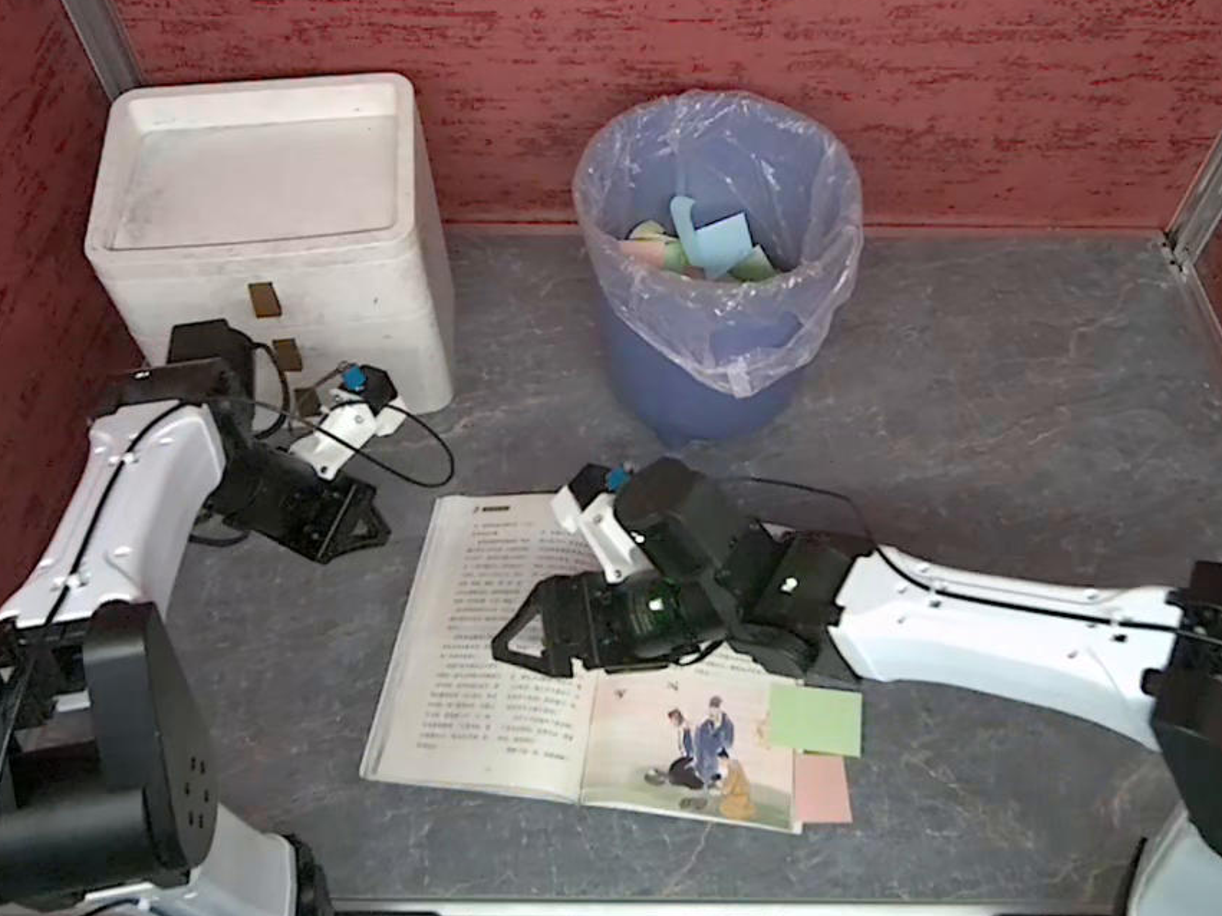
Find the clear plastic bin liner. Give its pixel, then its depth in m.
(771, 173), 0.992 m
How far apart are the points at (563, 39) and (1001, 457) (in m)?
0.614
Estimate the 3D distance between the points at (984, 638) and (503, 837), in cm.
46.8
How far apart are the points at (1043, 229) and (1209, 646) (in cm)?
82.6
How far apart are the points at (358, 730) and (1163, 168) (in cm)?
104.2
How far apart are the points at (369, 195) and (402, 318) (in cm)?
11.3
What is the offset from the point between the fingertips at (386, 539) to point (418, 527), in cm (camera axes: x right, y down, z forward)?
-0.4, 1.7, 13.9
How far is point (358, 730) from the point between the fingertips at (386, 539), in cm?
16.4
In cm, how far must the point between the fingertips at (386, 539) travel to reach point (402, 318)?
20.4
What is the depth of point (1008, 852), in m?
0.812
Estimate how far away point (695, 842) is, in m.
0.813
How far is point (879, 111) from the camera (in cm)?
112.9
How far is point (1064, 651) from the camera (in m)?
0.500
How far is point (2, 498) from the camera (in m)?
0.905
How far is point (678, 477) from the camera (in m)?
0.656
